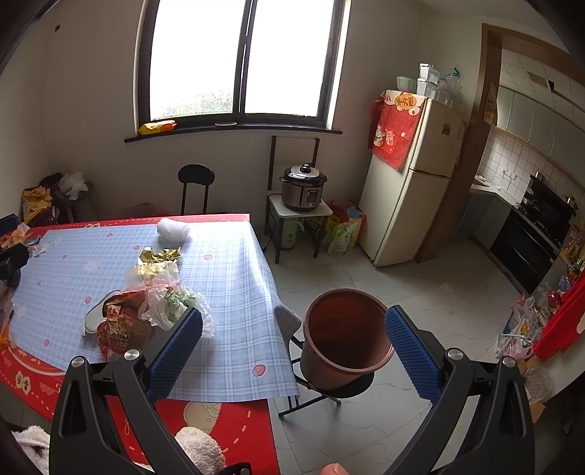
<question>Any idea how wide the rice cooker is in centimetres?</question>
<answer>Roughly 27.4 cm.</answer>
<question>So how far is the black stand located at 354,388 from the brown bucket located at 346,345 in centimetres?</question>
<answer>Roughly 16.3 cm.</answer>
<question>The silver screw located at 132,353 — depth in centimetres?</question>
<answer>Roughly 6.3 cm.</answer>
